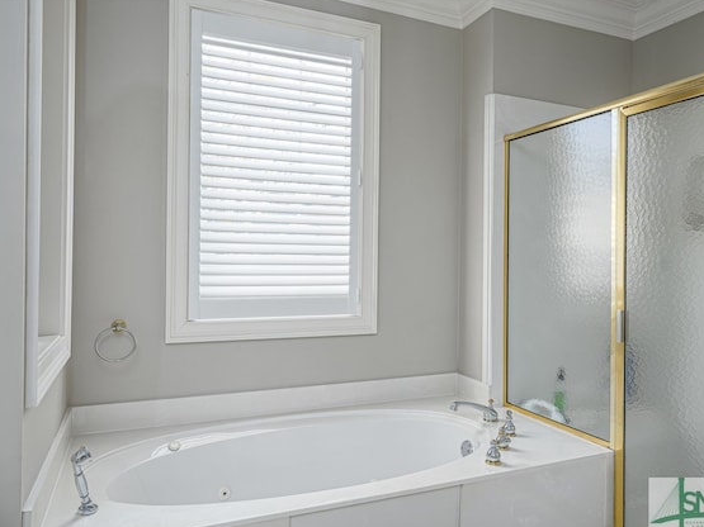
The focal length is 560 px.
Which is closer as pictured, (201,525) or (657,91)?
(201,525)

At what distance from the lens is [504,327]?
257cm

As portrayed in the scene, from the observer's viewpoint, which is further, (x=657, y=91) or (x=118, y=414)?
(x=118, y=414)

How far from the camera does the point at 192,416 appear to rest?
2335mm

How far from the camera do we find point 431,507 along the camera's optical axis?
173cm

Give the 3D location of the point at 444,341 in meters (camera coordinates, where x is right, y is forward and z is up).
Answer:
(0.47, 2.79, -0.39)

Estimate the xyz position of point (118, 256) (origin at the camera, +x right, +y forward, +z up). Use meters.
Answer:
(-0.91, 2.21, 0.03)

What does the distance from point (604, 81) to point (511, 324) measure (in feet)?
4.51

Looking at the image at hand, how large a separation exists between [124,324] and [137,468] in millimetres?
555

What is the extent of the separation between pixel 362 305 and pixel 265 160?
0.79 m

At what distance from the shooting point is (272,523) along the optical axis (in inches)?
60.0

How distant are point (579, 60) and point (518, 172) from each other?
29.7 inches

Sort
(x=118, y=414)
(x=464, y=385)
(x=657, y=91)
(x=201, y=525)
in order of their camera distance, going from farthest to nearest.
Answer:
(x=464, y=385) > (x=118, y=414) > (x=657, y=91) > (x=201, y=525)

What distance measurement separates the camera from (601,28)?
2781 millimetres

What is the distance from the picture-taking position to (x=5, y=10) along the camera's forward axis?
1265mm

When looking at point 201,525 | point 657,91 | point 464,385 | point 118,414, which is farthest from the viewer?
point 464,385

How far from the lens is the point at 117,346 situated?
222 cm

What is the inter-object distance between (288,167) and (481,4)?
1.22 meters

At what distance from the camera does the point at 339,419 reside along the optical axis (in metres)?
2.44

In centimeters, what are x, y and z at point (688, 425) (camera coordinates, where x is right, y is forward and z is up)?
(108, 175, -52)

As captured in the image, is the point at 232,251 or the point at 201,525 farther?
the point at 232,251

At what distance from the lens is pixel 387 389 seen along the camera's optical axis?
8.76ft

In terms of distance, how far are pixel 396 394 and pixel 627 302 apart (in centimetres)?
117
